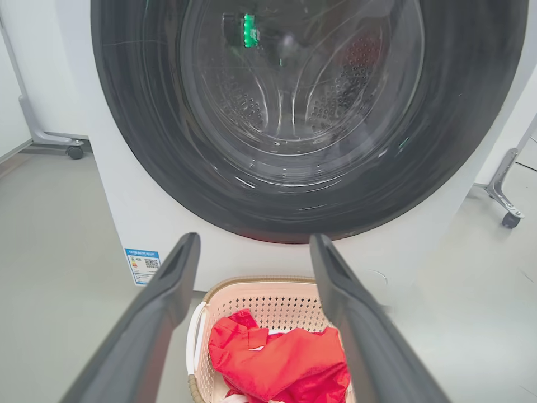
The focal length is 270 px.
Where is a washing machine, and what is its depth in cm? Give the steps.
Position in the image: (286, 118)
Endpoints: (93, 150), (489, 150)
Size in pixels = 489 - 93 = 396 px
Actual size ≈ 56.1 cm
Distance = focal length × actual size / size in pixels = 270 × 56.1 / 396 = 38.2 cm
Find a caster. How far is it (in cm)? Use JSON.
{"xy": [509, 221], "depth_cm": 90.6}
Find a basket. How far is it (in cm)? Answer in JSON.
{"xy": [281, 298], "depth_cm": 48.5}
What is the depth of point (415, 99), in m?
0.34
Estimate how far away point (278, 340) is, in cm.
43.1
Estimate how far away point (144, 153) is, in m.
0.37
